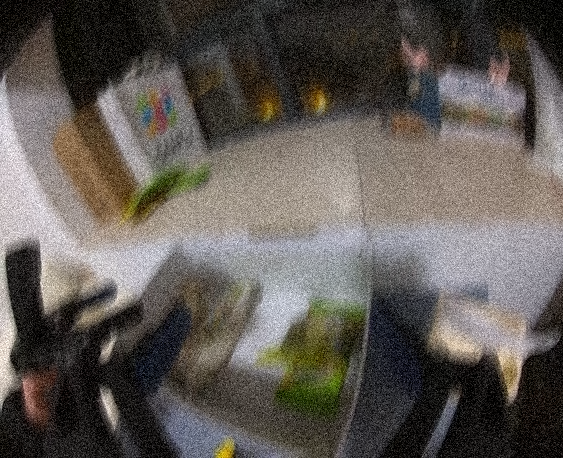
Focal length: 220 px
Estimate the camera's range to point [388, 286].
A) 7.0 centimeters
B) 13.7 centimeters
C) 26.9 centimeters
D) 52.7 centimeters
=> C
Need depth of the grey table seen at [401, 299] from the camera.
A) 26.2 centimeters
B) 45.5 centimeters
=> A
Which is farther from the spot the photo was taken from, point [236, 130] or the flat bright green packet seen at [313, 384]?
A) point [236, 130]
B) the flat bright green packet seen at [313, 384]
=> A
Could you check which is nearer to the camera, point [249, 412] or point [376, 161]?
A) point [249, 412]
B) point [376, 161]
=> A
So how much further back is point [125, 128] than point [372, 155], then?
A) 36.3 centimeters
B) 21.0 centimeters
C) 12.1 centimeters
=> C
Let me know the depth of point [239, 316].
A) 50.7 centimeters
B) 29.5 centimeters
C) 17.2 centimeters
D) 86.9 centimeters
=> B
